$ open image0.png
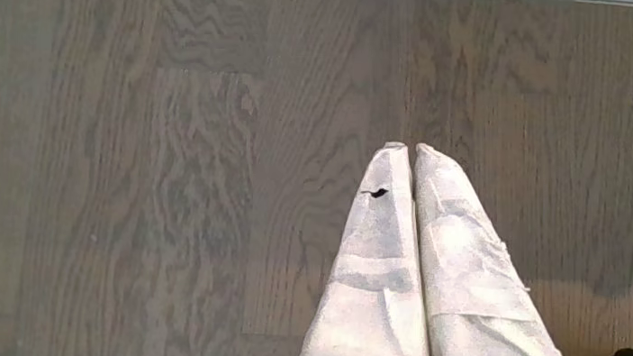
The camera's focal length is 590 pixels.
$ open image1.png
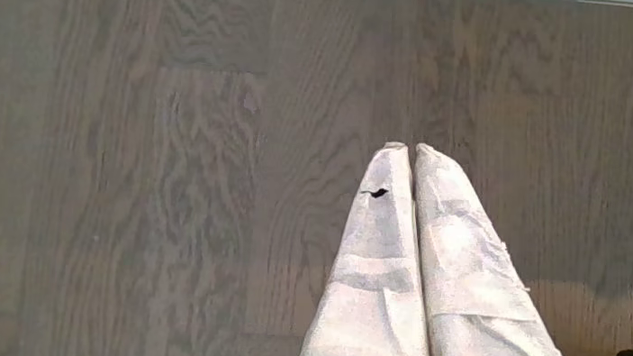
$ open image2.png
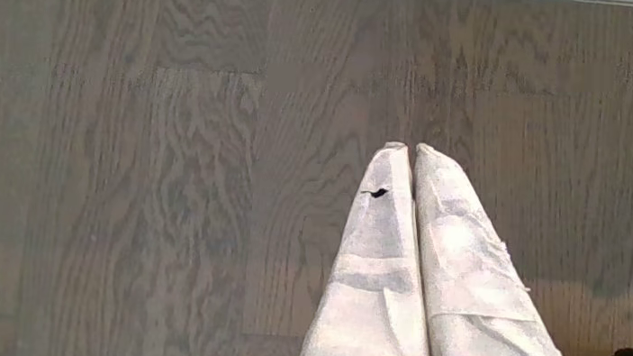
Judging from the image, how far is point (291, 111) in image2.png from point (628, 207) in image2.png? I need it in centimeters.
42.9 centimeters
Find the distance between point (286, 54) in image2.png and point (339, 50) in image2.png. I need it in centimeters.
6.5 centimeters
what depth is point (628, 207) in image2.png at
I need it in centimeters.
68.9 centimeters
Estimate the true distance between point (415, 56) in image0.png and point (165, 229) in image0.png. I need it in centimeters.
36.8 centimeters
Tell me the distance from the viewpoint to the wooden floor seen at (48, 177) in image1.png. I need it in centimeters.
70.8 centimeters
